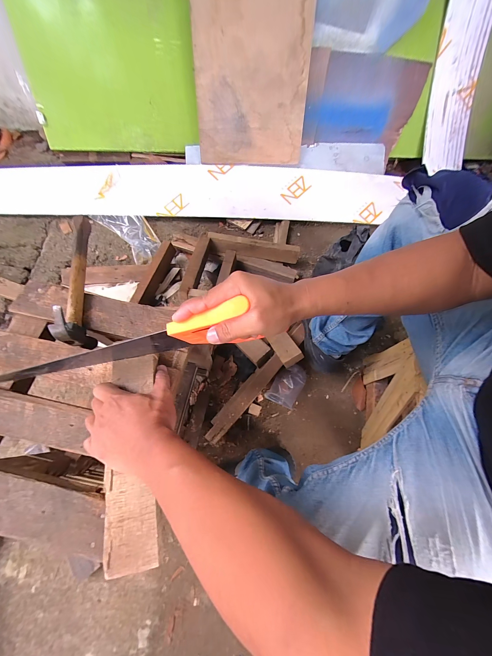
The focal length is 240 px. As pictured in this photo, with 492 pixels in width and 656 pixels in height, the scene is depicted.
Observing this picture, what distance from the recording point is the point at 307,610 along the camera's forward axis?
127mm

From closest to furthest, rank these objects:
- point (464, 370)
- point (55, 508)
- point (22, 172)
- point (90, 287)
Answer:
1. point (55, 508)
2. point (464, 370)
3. point (90, 287)
4. point (22, 172)

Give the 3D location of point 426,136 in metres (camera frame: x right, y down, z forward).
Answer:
(0.874, -0.923, 1.136)

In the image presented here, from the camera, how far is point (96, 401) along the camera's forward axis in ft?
1.016

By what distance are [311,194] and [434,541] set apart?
43.55 inches

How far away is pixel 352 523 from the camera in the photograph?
250 millimetres

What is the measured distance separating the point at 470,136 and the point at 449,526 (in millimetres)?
1654

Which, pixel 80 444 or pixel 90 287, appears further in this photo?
pixel 90 287

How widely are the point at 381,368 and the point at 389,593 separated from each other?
60.8 centimetres

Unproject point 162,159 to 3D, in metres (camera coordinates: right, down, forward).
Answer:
(-0.331, -0.671, 0.936)

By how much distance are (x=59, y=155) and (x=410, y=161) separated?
1.616 meters

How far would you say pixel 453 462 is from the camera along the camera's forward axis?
0.300 metres

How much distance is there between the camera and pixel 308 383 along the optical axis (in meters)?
0.768

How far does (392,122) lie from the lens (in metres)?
1.065

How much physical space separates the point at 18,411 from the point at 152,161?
3.228 ft

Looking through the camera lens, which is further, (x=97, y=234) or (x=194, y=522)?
(x=97, y=234)

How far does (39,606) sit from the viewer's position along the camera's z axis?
1.786 feet

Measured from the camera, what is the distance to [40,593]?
550 millimetres

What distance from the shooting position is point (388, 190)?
3.434ft

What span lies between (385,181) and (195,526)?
136.9 cm

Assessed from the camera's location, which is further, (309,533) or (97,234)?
(97,234)

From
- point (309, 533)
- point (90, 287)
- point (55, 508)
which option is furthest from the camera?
point (90, 287)

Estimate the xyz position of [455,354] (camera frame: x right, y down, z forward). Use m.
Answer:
(0.331, 0.042, 0.371)
